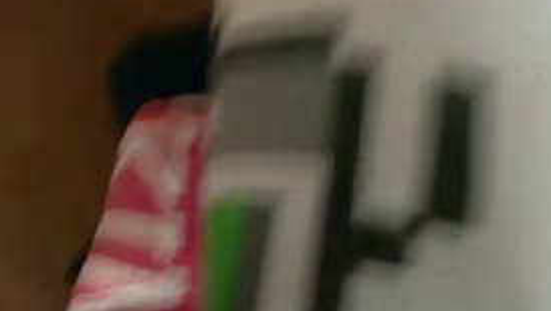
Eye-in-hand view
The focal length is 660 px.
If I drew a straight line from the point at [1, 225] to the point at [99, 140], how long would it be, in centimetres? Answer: 5.4 cm
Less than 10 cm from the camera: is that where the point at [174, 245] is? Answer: No.
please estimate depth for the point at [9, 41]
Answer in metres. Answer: 0.303 m, roughly.
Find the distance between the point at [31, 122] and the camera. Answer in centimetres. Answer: Around 29.1 cm.
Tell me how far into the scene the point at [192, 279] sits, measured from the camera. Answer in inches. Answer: Its depth is about 6.1 in.
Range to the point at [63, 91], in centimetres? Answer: Maybe 29.5 cm.
